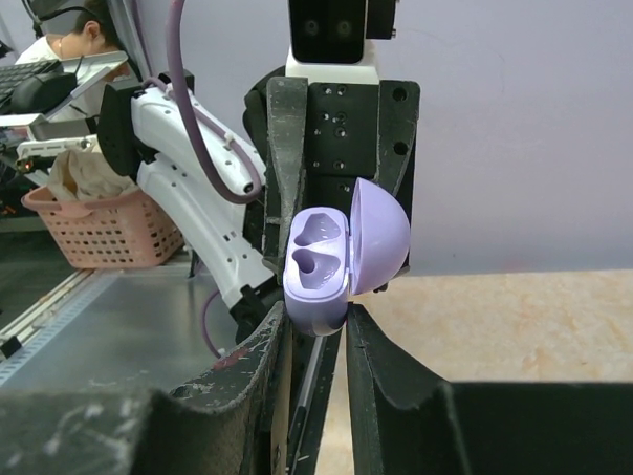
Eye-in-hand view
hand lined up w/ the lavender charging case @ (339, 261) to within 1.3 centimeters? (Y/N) N
